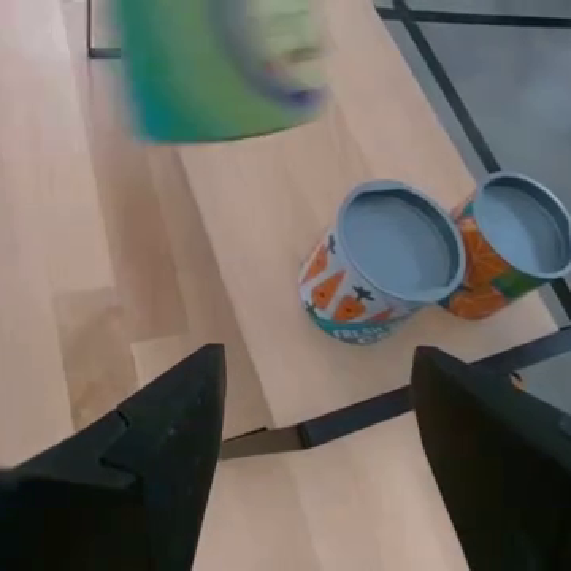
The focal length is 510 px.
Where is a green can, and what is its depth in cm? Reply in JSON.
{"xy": [221, 57], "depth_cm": 13.8}
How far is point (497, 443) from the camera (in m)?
0.073
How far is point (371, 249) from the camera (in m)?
0.237
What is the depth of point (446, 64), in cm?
212.2
